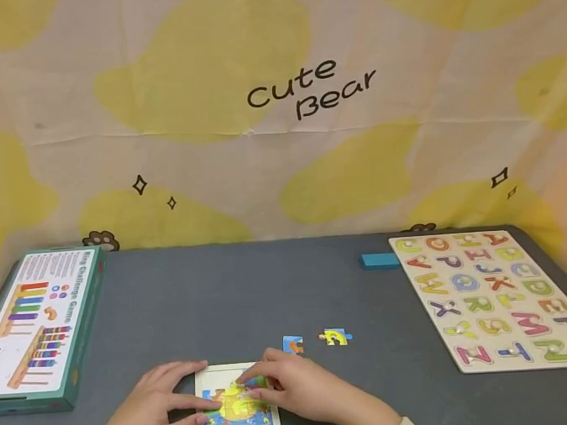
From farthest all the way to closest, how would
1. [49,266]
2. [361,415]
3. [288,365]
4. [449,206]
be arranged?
[449,206], [49,266], [288,365], [361,415]

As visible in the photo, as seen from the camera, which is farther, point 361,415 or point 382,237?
point 382,237

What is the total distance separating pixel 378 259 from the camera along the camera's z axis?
0.769m

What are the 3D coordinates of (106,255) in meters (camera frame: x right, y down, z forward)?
(-0.358, 0.096, 0.755)

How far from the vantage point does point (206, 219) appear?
74.6cm

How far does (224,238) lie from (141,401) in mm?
393

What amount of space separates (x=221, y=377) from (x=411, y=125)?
529mm

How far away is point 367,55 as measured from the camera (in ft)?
1.937

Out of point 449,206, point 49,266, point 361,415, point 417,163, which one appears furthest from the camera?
point 449,206

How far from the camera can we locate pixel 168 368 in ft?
1.694

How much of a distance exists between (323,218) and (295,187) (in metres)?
0.107

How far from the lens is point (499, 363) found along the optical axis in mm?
614

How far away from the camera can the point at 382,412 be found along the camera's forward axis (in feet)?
1.478

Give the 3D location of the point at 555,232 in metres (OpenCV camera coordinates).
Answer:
(0.494, 0.045, 0.830)

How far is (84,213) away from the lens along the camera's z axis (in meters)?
0.700

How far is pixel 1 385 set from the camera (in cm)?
46.9

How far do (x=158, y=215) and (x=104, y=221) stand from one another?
10.7 cm

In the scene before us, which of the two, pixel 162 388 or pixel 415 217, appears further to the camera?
pixel 415 217

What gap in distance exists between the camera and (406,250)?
2.606 feet

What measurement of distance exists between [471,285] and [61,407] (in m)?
0.678

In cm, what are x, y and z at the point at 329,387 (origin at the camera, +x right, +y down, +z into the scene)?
(5.3, 22.9, 46.9)

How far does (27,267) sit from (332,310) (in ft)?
1.784

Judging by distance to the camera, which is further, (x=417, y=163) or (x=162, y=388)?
(x=417, y=163)
